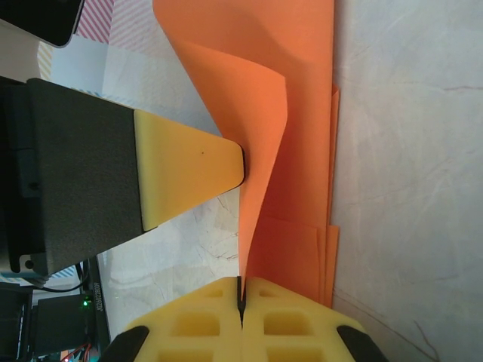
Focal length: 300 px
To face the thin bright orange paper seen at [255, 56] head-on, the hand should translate 0.5 centimetres to the right and 6.6 centimetres up.
